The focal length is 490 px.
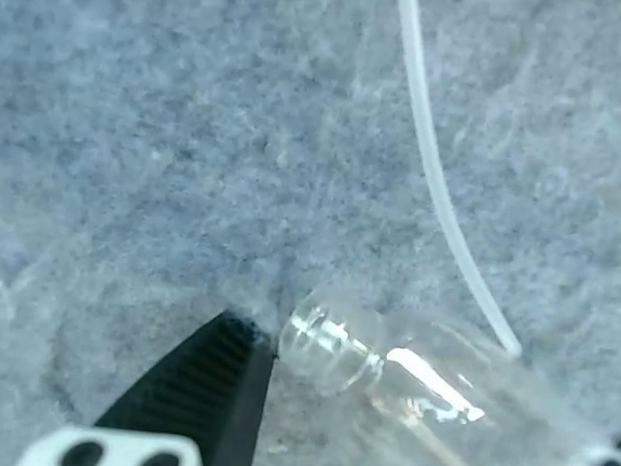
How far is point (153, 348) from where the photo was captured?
0.398 feet

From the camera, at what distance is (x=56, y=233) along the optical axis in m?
0.109

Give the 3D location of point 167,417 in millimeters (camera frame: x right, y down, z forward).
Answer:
(-25, 32, 86)

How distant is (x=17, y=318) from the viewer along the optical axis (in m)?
0.118

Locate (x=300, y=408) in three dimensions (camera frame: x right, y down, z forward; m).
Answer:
(-0.003, 0.045, 0.125)

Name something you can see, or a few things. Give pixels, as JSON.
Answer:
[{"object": "thin white spray tube", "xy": [441, 182]}, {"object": "clear bottle", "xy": [430, 381]}]

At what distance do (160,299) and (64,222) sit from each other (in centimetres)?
2.7

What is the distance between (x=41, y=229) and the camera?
0.108 m

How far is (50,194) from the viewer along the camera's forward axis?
105 millimetres

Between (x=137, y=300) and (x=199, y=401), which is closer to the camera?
(x=199, y=401)

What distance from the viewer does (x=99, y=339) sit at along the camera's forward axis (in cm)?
12.0

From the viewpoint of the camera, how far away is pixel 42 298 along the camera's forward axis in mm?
115

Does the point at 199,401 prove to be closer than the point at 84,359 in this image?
Yes

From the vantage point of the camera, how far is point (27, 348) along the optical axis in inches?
4.76

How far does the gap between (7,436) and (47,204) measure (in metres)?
0.071
